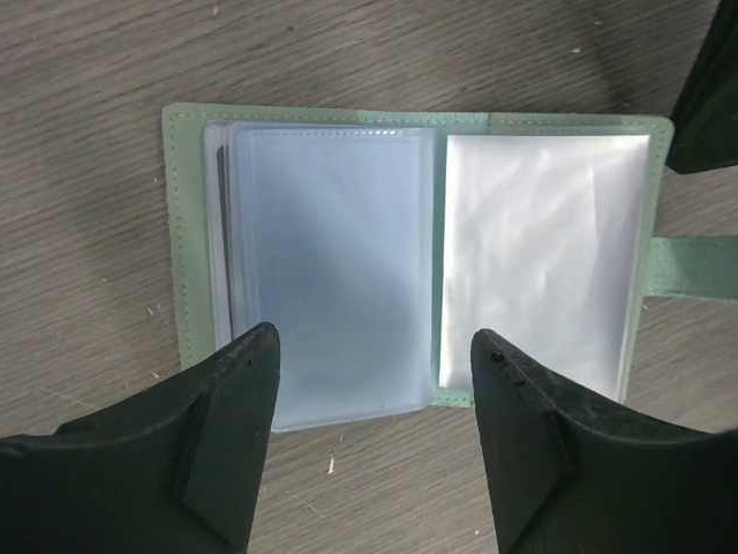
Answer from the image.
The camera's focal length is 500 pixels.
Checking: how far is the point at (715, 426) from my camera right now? approximately 216 mm
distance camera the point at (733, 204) approximately 193 mm
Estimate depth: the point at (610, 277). approximately 164 mm
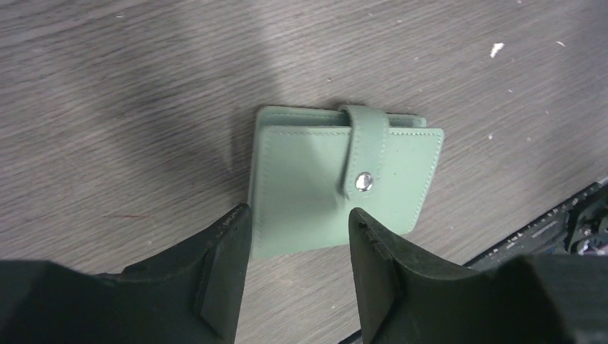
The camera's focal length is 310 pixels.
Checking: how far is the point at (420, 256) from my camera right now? approximately 84 mm
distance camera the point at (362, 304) approximately 113 mm
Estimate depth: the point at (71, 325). approximately 39 mm
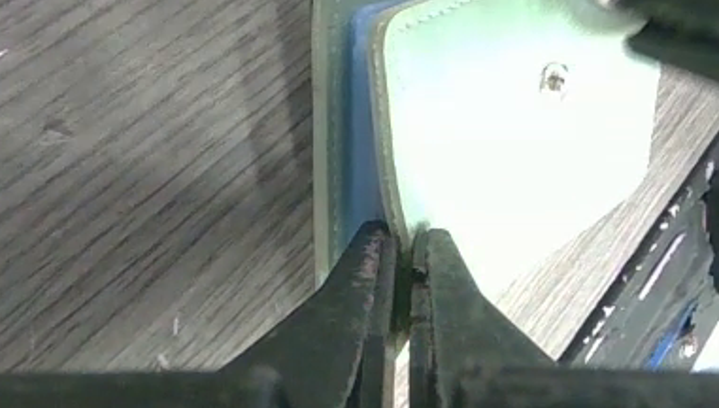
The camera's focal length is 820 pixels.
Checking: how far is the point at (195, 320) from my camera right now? approximately 137 mm
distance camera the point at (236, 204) approximately 136 mm
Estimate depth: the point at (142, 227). approximately 123 mm
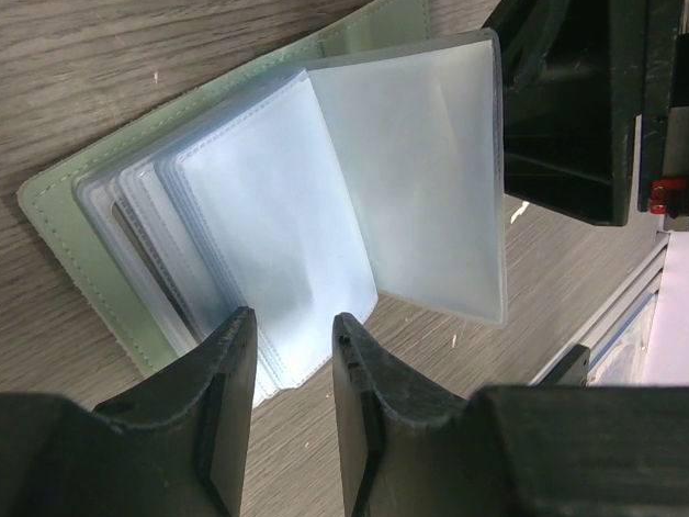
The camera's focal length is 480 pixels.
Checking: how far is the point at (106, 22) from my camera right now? approximately 113 mm
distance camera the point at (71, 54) approximately 109 mm
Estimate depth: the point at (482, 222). approximately 144 mm
